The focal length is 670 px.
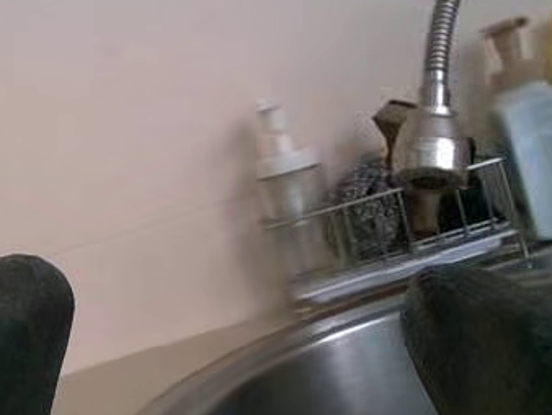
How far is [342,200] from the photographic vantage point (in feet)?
1.933

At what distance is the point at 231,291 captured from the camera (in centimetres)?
62.9

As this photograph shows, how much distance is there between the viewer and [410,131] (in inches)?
15.71

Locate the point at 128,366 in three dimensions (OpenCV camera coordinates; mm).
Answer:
(-133, 143, 590)

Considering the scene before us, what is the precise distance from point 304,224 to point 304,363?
12.2cm

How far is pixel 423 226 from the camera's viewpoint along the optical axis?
23.18 inches

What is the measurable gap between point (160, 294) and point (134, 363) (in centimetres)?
6.8

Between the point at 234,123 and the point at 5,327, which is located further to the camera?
the point at 234,123

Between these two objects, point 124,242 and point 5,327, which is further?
point 124,242

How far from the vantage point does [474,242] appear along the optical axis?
57.6 centimetres

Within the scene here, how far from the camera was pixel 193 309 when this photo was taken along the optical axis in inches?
24.66

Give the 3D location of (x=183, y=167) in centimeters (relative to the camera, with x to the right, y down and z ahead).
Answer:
(-8.6, -3.7, 61.7)

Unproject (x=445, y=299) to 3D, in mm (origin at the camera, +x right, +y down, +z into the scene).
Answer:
(23, 13, 95)

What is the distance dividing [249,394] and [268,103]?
26.7cm

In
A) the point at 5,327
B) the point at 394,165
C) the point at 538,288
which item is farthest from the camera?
the point at 538,288

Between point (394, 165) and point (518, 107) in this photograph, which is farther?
point (518, 107)

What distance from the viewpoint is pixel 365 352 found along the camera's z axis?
53.5 cm

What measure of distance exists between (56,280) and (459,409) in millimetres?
60

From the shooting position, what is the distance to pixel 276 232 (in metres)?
0.587

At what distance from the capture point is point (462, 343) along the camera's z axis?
91 mm

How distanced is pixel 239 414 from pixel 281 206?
186mm

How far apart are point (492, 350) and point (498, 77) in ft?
1.884

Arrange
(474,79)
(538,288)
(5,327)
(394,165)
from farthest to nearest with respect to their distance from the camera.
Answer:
(474,79) > (538,288) > (394,165) > (5,327)
